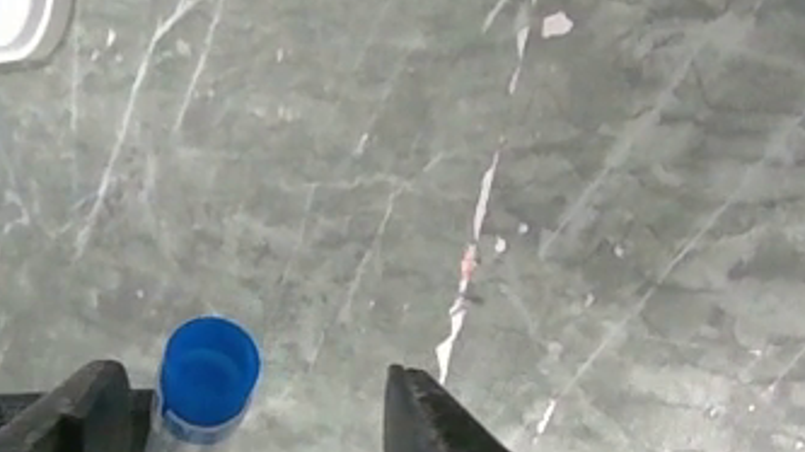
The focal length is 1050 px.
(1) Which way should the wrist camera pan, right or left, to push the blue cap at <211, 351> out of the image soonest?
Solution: Right
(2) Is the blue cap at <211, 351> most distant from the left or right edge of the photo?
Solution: Right
